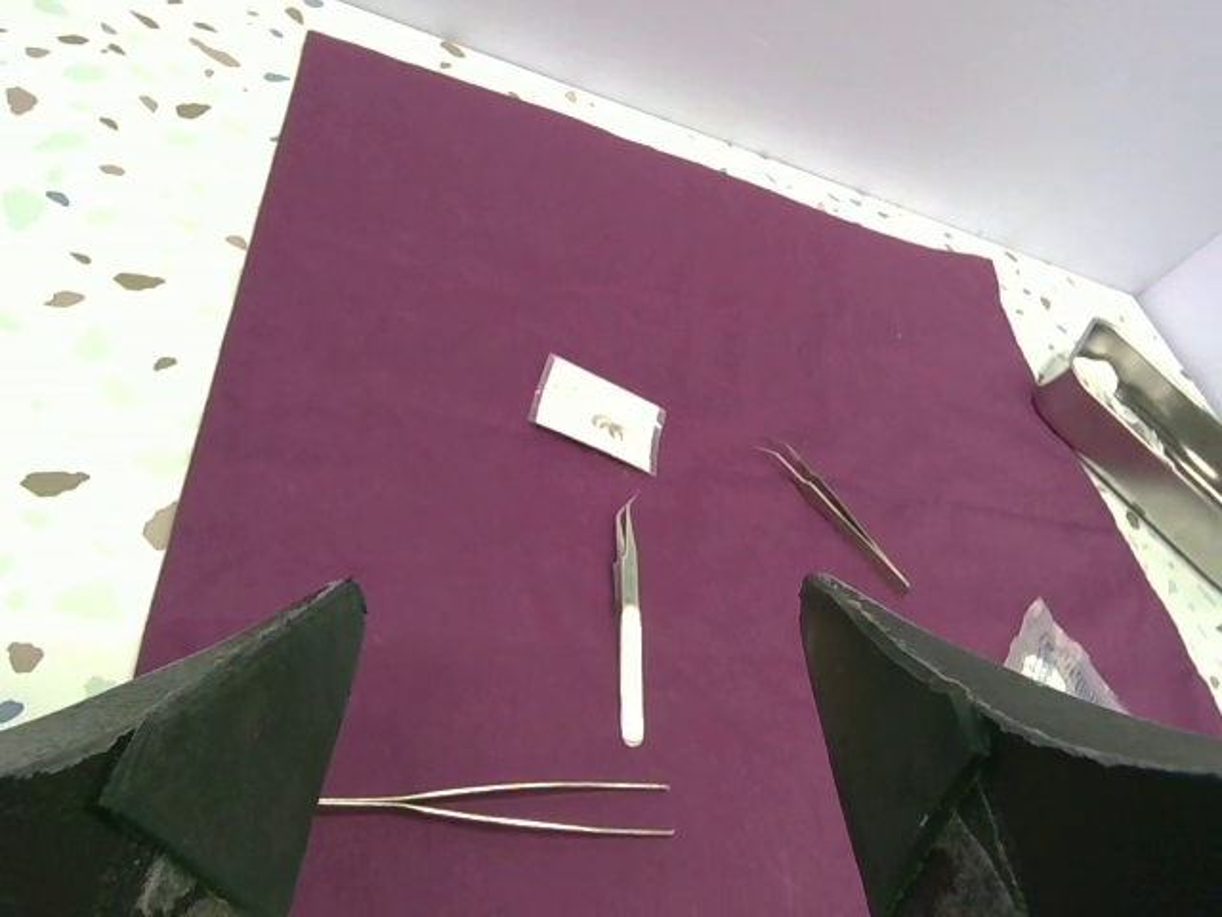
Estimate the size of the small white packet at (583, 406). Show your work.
Real size: about 7.0 cm
Edge pixels: (538, 386), (658, 440)
Size in the image = sqrt((658 - 538)^2 + (440 - 386)^2) = 132 px
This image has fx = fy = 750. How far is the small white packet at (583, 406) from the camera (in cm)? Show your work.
Distance from the camera = focal length * real size / size in the image = 750 * 7.0 / 132 = 39.8 cm
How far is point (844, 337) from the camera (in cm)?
54.3
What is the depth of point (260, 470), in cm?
30.0
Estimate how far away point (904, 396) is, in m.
0.533
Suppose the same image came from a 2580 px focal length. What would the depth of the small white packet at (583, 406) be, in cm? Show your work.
Distance from the camera = focal length * real size / size in the image = 2580 * 7.0 / 132 = 136.8 cm
